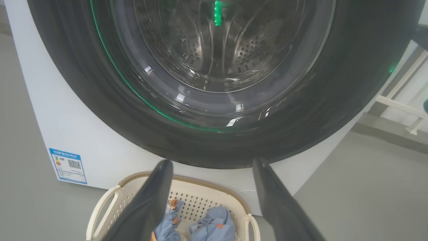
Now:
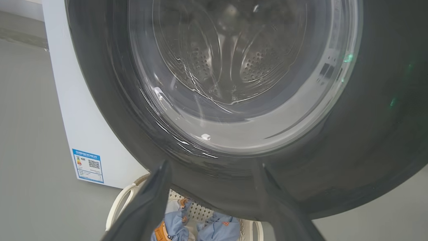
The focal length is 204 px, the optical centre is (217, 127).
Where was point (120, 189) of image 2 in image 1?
[104, 191]
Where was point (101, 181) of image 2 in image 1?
[84, 182]
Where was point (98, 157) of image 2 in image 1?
[78, 157]
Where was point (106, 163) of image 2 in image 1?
[87, 163]
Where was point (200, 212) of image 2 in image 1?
[192, 212]
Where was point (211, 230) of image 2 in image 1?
[204, 233]
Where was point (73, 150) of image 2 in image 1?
[51, 149]
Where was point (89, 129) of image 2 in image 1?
[66, 127]
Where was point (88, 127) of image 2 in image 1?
[64, 124]
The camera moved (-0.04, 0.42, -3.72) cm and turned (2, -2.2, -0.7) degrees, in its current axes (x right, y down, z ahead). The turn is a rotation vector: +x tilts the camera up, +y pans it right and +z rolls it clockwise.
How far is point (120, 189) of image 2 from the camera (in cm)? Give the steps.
Same point in image 1: (104, 191)
Lens distortion: small
Without the rotation = (104, 191) rotated by (-2, 2.2, 0.7) degrees = (112, 196)
Parallax in x = 112 - 120 = -8 px, too small to triangulate
Depth ~ 55.7 cm
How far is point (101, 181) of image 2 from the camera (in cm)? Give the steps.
Same point in image 1: (84, 182)
Lens distortion: small
Without the rotation = (84, 182) rotated by (-2, 2.2, 0.7) degrees = (93, 187)
Parallax in x = 93 - 101 = -8 px, too small to triangulate
Depth ~ 52.7 cm
